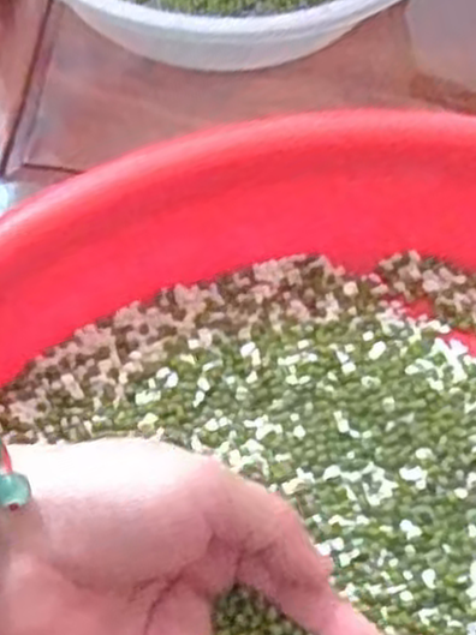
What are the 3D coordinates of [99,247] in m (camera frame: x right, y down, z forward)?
(-0.056, -0.028, 0.382)

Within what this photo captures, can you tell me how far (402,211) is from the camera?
0.432 meters

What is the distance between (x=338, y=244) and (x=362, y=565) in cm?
14.6

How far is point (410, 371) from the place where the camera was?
0.412 meters

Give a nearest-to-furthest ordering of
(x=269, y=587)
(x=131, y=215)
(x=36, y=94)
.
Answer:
1. (x=269, y=587)
2. (x=131, y=215)
3. (x=36, y=94)

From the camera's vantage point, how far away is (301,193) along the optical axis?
16.09 inches

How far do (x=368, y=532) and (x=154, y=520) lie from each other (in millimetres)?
124

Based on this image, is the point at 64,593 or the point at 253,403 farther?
the point at 253,403

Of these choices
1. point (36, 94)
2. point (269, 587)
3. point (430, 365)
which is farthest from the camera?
point (36, 94)

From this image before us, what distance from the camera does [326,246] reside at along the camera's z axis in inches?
17.35

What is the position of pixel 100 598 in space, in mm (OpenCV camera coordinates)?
(-42, 86, 287)

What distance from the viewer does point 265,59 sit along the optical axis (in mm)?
604

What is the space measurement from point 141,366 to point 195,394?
0.027 metres

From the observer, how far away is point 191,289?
0.431 metres

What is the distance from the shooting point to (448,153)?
16.15 inches

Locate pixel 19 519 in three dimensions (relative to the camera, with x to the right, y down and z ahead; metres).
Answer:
(-0.063, 0.058, 0.270)

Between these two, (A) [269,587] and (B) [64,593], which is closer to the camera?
(B) [64,593]

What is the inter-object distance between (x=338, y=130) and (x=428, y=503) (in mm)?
154

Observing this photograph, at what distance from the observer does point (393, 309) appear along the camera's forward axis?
0.439 metres

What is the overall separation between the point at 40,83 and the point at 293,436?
31.6cm

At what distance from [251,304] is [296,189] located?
5.7 cm

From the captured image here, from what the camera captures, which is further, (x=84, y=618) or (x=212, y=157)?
(x=212, y=157)

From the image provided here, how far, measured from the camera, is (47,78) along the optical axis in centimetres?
59.3
